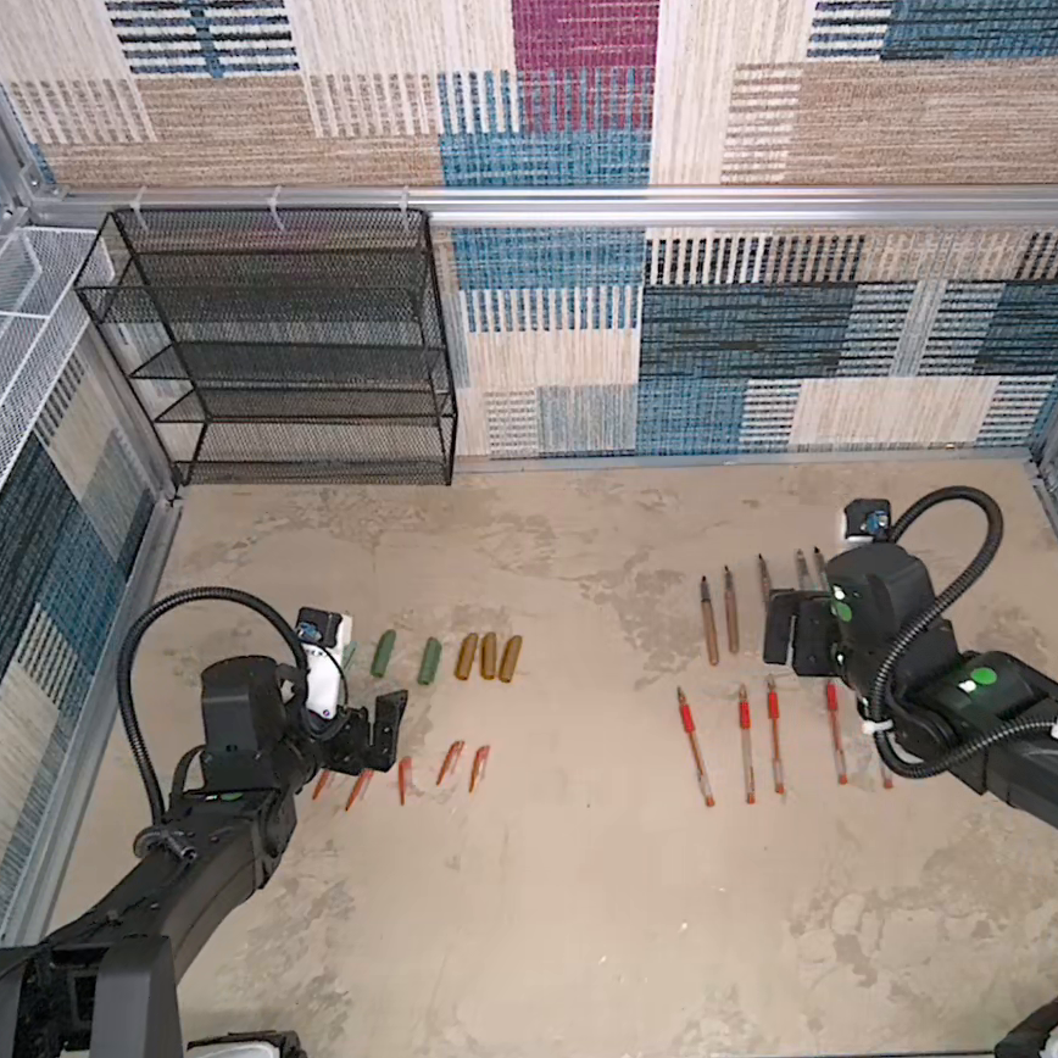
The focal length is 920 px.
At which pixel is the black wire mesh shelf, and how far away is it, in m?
(268, 346), 1.113 m
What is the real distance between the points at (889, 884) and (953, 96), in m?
0.76
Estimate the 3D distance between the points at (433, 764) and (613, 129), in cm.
66.6
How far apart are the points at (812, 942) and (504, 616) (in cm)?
47.2
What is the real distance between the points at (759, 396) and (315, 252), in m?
0.57
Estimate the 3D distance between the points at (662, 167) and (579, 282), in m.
0.16
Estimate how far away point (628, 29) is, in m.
0.84
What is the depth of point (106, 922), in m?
0.49
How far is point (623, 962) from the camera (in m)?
0.84
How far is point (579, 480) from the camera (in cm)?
121.0
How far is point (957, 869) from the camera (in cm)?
88.5
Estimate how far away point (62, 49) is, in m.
0.84
